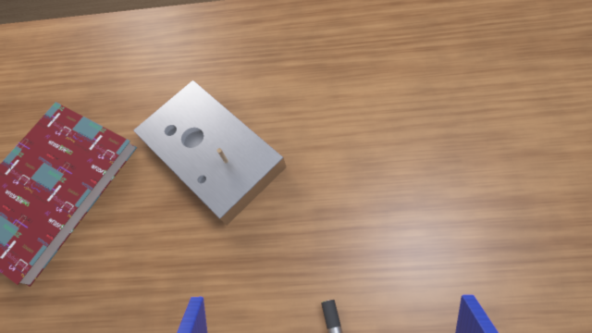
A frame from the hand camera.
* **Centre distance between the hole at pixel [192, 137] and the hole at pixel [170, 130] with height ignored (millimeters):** 31
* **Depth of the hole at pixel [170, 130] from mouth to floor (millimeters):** 9
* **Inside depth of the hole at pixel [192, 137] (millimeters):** 11
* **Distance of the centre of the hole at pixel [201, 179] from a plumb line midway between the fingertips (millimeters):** 215
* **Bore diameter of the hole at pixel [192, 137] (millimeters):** 28
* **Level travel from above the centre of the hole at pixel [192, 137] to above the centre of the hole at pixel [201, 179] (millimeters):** 58
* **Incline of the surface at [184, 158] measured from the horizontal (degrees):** 0
